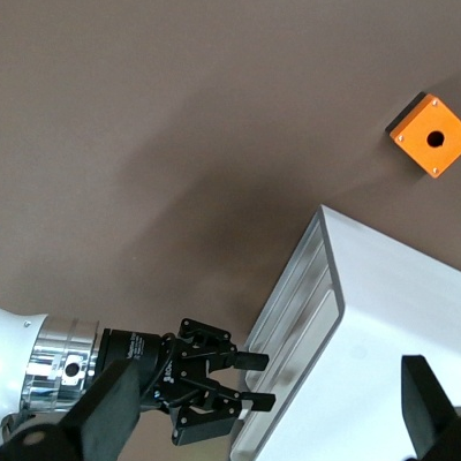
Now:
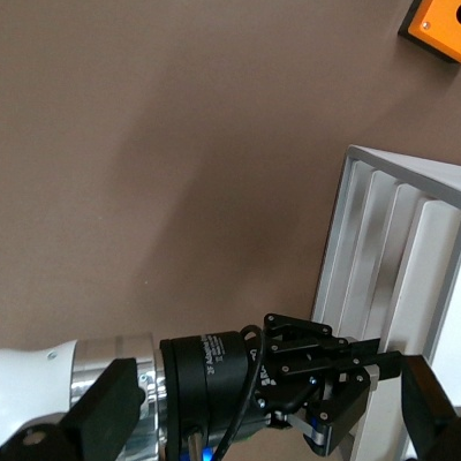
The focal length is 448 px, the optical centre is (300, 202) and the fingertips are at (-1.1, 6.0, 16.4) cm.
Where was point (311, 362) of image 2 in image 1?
[204, 375]
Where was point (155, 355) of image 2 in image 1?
[95, 339]
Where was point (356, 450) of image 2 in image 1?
[240, 438]
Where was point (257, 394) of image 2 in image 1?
[156, 387]
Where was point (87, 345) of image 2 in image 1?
[52, 320]
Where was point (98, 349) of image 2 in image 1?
[58, 326]
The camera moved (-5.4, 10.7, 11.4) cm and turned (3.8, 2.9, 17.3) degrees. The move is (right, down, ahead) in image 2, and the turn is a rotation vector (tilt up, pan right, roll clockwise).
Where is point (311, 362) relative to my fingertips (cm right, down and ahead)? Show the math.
Same point in image 1: (204, 375)
Lens distortion: small
Without the rotation = (204, 375) rotated by (-3.8, -2.9, -17.3) degrees = (240, 437)
Disparity in y = 437 − 362 = 75 px
Pixels from centre = 437 − 202 = 235 px
Depth = (focal length × move down − pixels from centre × move ahead) / disparity = (448 × 10.7 − 235 × 11.4) / 75 = (4793.6 − 2679) / 75 = 2114.6 / 75 = 28.2 cm
Right of the camera = (x − centre x) × depth / focal length = (311 − 300) × 28.2 / 448 = 0.7 cm
Down from the camera = (y − centre y) × depth / focal length = (362 − 202) × 28.2 / 448 = 10.1 cm
From the fingertips = (right, down, depth) − fingertips = (0.7, 10.1, 28.2) − (-1.1, 6.0, 16.4) = (1.8, 4.1, 11.8) cm
Between the fingers? no
